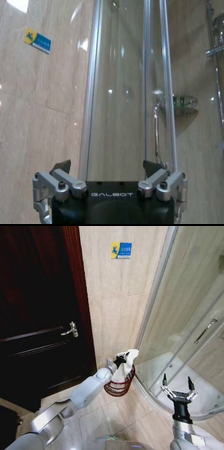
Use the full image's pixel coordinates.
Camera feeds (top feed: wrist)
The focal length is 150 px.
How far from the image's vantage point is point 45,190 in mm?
139

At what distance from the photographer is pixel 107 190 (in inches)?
5.02

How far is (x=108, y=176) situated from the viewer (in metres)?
0.610

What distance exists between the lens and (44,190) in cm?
13.9

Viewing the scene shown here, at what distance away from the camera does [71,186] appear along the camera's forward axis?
124 millimetres

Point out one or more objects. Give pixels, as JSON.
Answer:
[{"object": "glossy beige marble wall tiles", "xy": [19, 121]}]

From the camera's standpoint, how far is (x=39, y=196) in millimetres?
138

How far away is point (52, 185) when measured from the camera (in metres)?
0.124

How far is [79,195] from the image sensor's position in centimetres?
11.8
